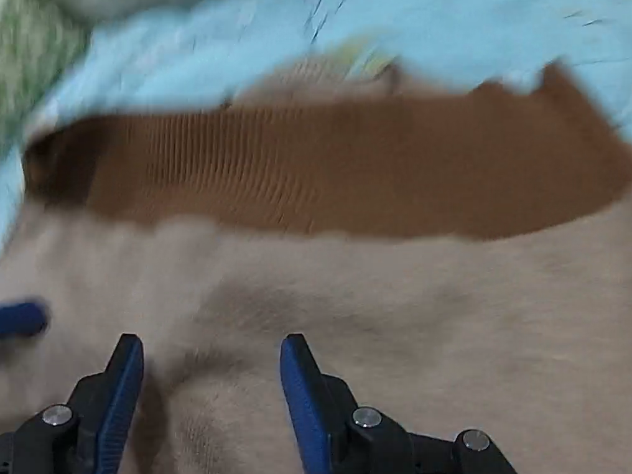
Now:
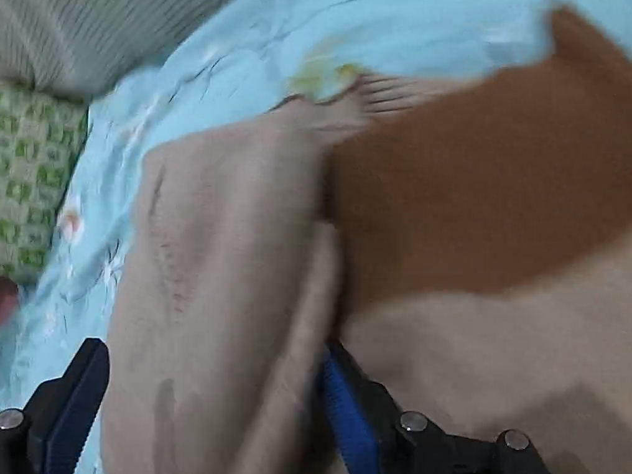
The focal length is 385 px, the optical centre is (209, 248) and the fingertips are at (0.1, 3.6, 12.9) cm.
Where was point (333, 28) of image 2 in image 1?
[372, 27]
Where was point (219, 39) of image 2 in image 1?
[260, 5]
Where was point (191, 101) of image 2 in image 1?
[218, 50]
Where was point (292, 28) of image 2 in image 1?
[336, 17]
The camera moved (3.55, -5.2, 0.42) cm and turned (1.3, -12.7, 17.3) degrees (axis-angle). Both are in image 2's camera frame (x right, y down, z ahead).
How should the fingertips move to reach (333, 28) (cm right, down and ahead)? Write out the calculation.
Same point in image 1: (372, 27)
Lens distortion: too large to triangulate
Depth ≈ 18.5 cm
Right of the camera ≈ 7.0 cm
Down from the camera ≈ -12.5 cm
From the fingertips = (right, down, depth) - fingertips = (7.0, -12.5, 18.5) - (0.1, 3.6, 12.9) = (6.9, -16.1, 5.6) cm
Between the fingers? no
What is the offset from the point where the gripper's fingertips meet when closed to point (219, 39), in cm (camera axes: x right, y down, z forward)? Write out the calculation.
Same point in image 1: (260, 5)
Lens distortion: too large to triangulate
Depth ≈ 29.1 cm
Right of the camera ≈ 0.9 cm
Down from the camera ≈ -17.7 cm
From the fingertips = (right, down, depth) - fingertips = (0.9, -17.7, 29.1) - (0.1, 3.6, 12.9) = (0.8, -21.3, 16.2) cm
Between the fingers? no
